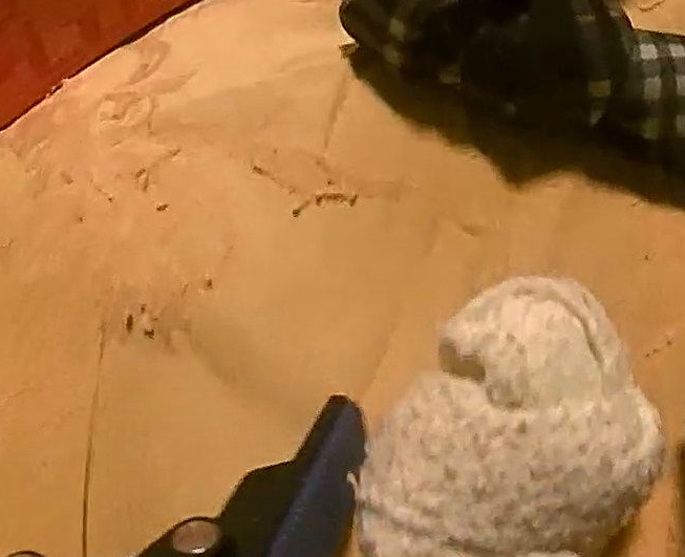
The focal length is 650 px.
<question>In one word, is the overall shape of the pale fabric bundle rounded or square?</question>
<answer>Rounded</answer>
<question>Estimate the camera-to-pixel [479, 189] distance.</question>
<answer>13.6 cm.</answer>
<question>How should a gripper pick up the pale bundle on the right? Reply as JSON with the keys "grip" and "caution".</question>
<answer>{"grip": "close the fingers gently around the middle of the bundle", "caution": "it looks soft and could come unrolled if only a loose fold is pinched"}</answer>
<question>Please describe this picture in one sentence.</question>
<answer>A speckled whitish bundle of fabric sits on a creased, marked tan surface beside a dark gripper finger, with a dark checked cloth item at the top and a red area in the upper left corner.</answer>
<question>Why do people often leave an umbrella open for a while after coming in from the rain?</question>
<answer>So it can dry out</answer>
